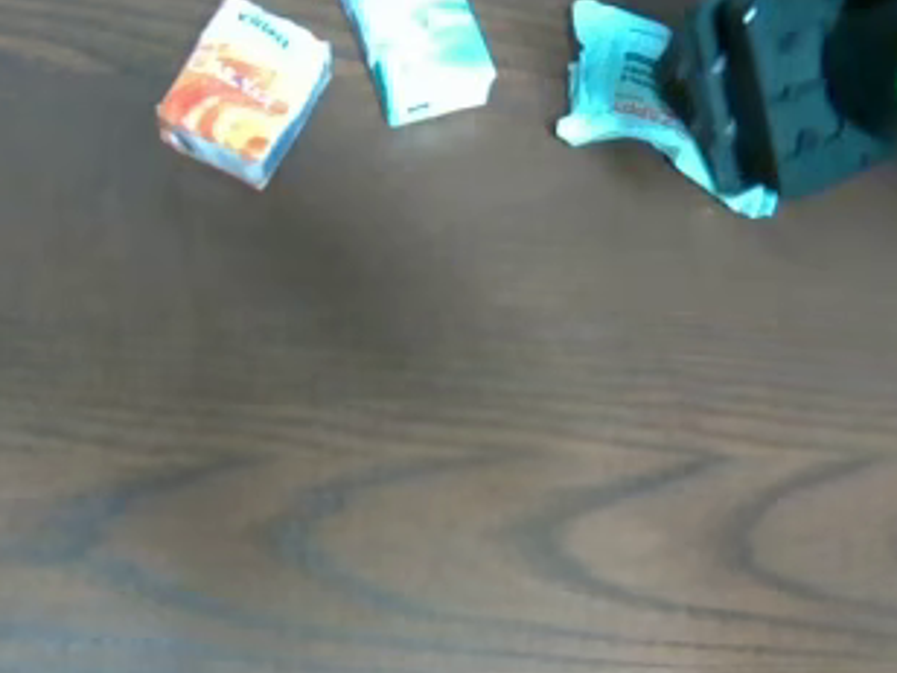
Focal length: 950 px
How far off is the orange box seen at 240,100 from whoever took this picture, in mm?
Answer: The orange box seen at 240,100 sits about 414 millimeters away.
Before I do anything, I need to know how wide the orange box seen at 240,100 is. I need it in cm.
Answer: Close to 5.6 centimeters.
